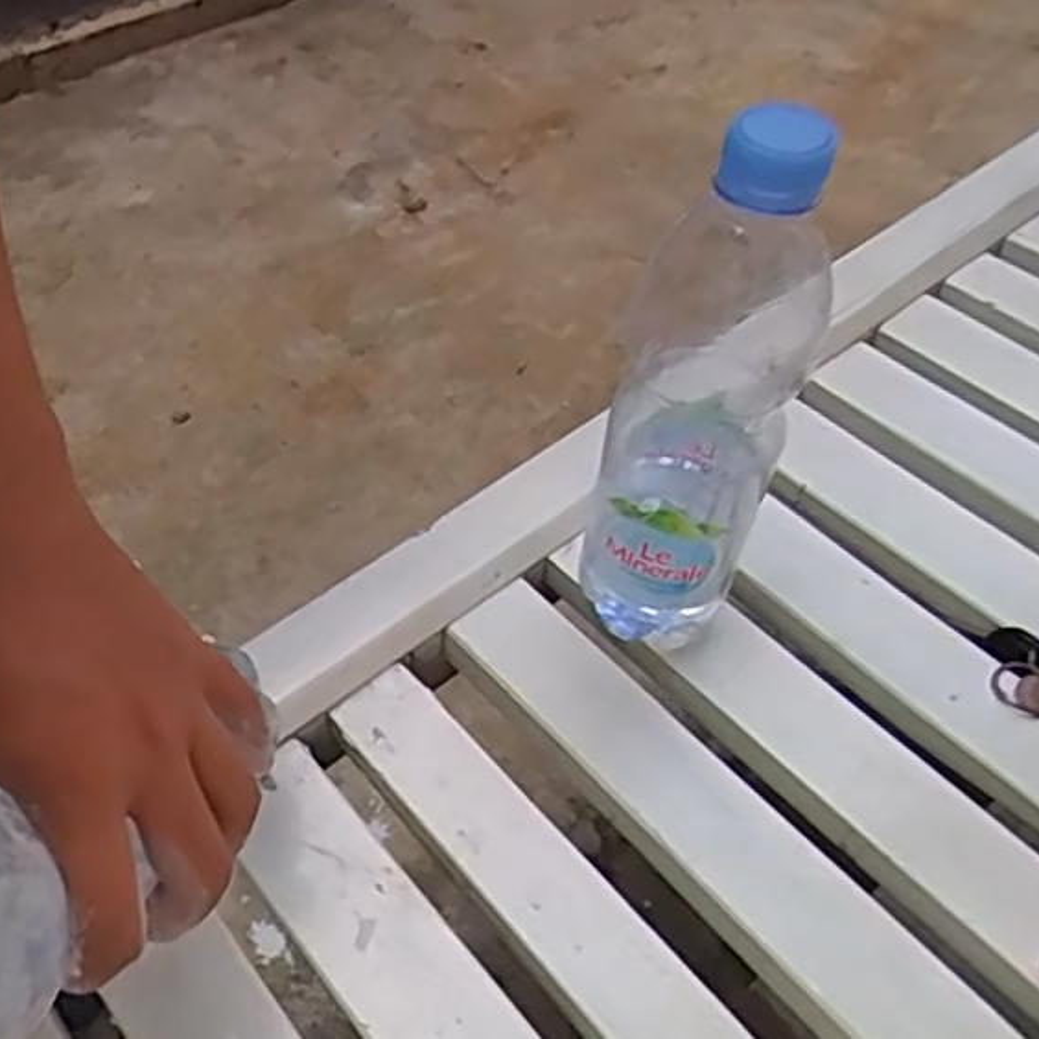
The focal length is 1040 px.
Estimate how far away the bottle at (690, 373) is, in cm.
39.8
